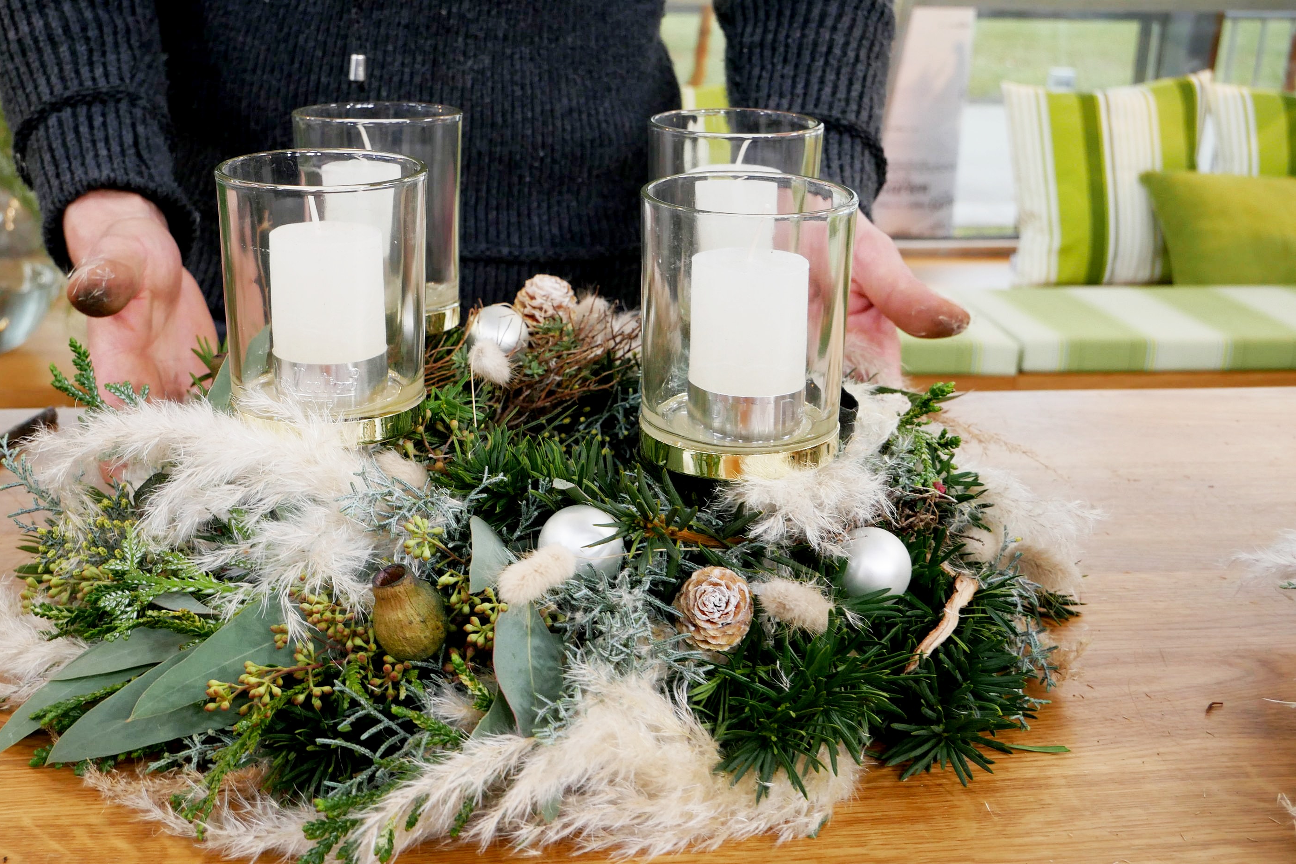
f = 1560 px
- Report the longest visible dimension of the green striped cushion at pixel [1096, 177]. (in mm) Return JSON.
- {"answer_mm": 397}
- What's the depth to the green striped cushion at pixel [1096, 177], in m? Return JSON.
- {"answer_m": 2.821}
